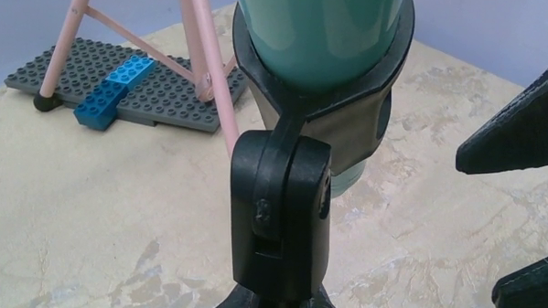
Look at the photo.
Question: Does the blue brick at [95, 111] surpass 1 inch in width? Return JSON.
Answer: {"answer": true}

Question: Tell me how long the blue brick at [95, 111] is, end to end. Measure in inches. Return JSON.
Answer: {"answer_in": 2.7}

